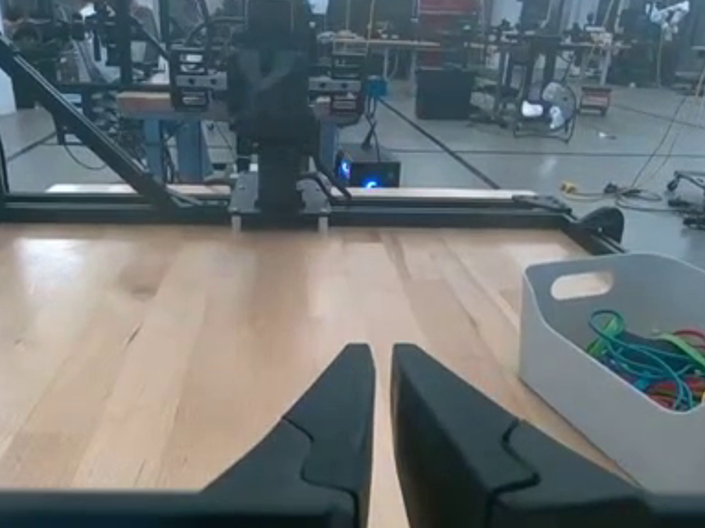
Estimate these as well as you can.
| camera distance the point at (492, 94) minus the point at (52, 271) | 357.5 centimeters |
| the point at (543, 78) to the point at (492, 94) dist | 35.4 centimeters |
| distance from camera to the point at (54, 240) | 67.4 centimeters |
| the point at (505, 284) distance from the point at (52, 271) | 46.5 centimeters |
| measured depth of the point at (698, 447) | 30.4 centimeters |
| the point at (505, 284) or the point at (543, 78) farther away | the point at (543, 78) |
